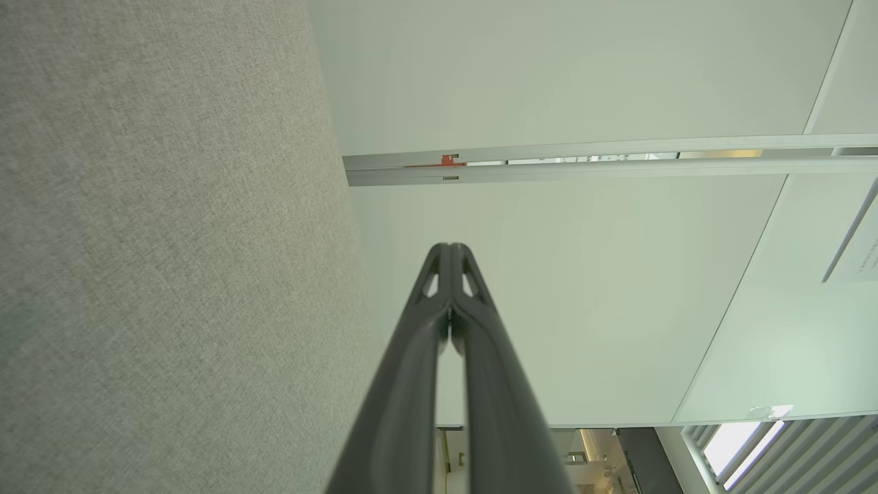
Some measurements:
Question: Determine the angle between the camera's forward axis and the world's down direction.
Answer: around 84 deg

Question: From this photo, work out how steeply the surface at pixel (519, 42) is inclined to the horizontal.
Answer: around 89 deg

